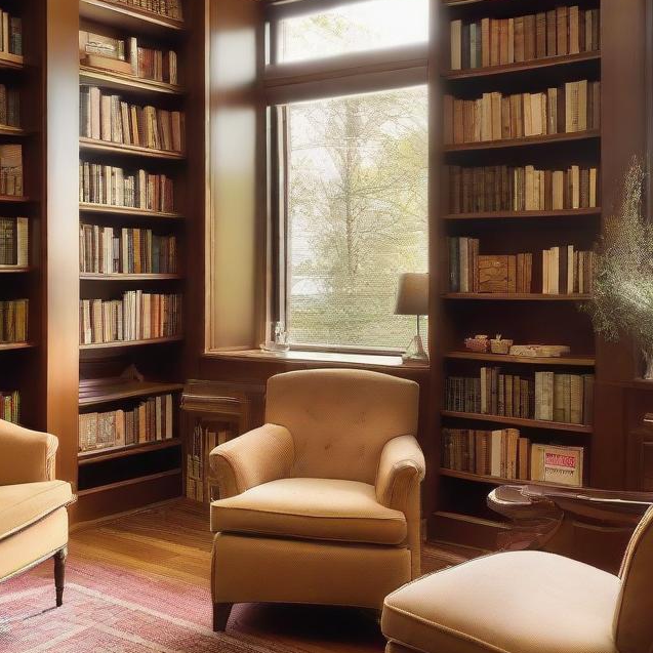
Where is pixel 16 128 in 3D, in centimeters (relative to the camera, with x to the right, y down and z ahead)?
(-149, -95, 430)

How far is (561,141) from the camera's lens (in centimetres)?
435

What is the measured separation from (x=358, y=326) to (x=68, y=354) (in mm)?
1593

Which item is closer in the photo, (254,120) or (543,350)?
(543,350)

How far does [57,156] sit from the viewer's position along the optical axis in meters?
4.33

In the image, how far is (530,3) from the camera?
4.43m

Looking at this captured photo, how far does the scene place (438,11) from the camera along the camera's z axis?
4370 millimetres

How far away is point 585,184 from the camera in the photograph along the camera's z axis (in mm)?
4130

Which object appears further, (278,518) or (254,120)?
(254,120)

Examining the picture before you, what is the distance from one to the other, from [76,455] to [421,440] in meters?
1.71

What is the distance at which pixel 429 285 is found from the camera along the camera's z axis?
175 inches

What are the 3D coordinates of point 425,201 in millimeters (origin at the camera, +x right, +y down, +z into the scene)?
(528, -668, 4897)

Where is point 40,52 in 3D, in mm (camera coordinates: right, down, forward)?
(-1365, -1306, 4247)

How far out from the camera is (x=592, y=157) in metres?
4.42

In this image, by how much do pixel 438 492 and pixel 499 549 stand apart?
1497 mm

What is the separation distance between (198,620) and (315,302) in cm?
220

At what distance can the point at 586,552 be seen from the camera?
9.75 feet

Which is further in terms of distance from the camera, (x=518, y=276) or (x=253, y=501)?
(x=518, y=276)

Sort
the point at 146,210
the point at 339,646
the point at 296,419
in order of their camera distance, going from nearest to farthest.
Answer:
the point at 339,646
the point at 296,419
the point at 146,210

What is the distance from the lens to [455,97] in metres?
4.52

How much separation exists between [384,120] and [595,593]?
3082 mm

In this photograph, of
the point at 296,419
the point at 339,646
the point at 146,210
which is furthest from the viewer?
the point at 146,210

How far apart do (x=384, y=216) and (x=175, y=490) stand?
6.45 ft
